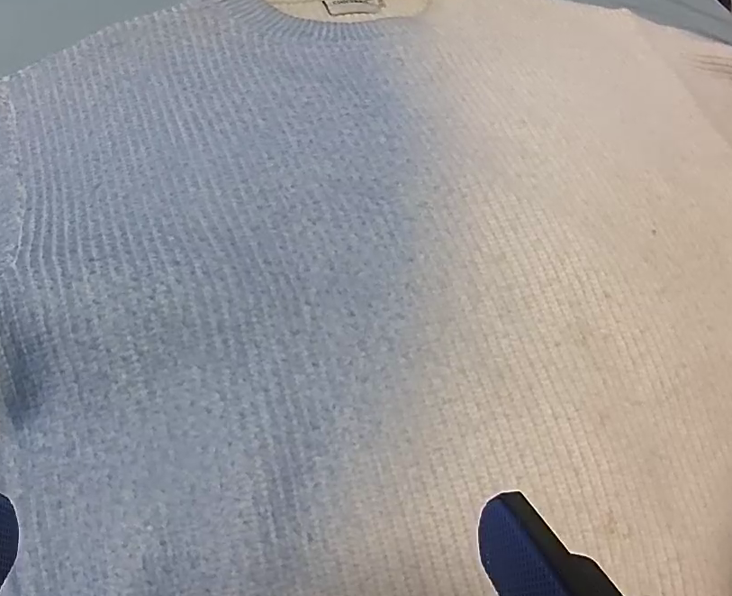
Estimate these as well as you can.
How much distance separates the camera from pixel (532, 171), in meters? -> 0.282
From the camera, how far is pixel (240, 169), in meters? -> 0.264
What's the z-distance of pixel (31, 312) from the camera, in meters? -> 0.206
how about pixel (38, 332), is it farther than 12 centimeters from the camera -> yes
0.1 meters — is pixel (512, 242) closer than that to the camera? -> no
